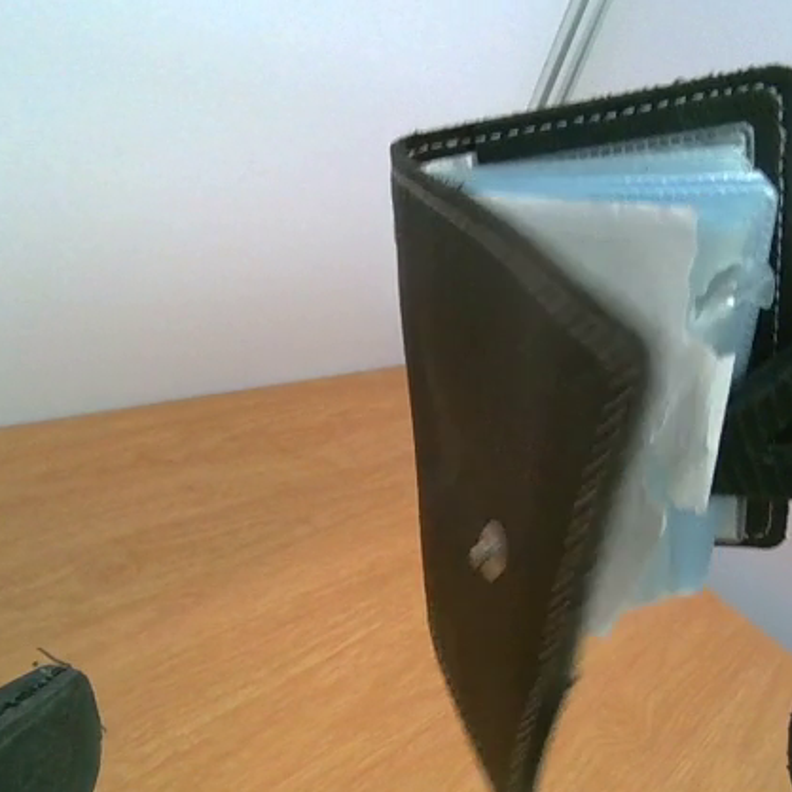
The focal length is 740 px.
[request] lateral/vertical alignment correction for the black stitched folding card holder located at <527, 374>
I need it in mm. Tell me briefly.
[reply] Slide 11 mm to the right and 38 mm up.
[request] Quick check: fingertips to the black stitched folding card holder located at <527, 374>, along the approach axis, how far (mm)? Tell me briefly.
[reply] Approx. 22 mm.
